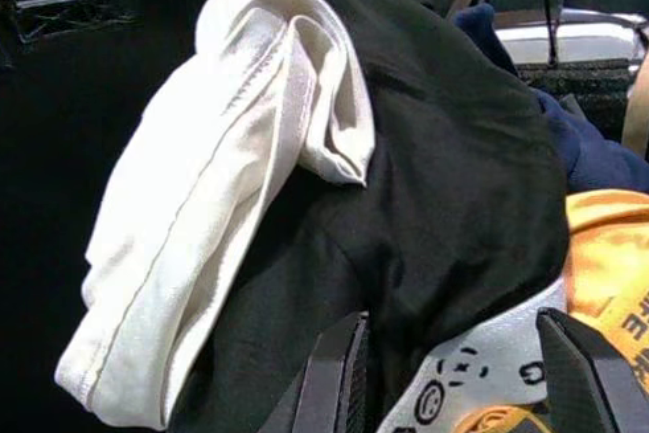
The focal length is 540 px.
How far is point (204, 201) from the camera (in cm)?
16.2
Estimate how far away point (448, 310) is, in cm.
17.2
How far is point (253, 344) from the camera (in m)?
0.16
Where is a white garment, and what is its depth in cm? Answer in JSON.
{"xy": [200, 237], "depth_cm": 16.1}
